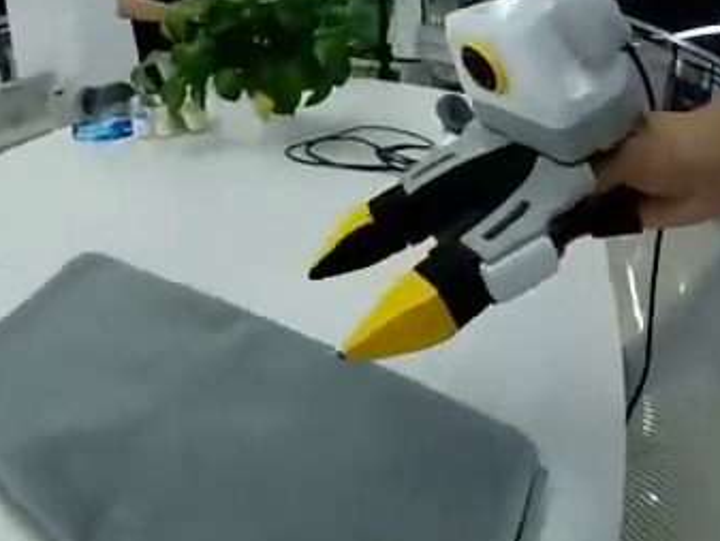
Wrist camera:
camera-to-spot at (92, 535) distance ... 150 millimeters
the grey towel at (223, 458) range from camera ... 203 millimeters
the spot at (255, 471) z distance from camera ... 199 millimeters
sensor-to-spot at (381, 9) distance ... 1691 millimeters
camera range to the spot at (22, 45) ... 2606 millimeters
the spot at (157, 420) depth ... 218 millimeters
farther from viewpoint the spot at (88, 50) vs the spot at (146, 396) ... the spot at (88, 50)
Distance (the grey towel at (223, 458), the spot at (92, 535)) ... 76 millimeters
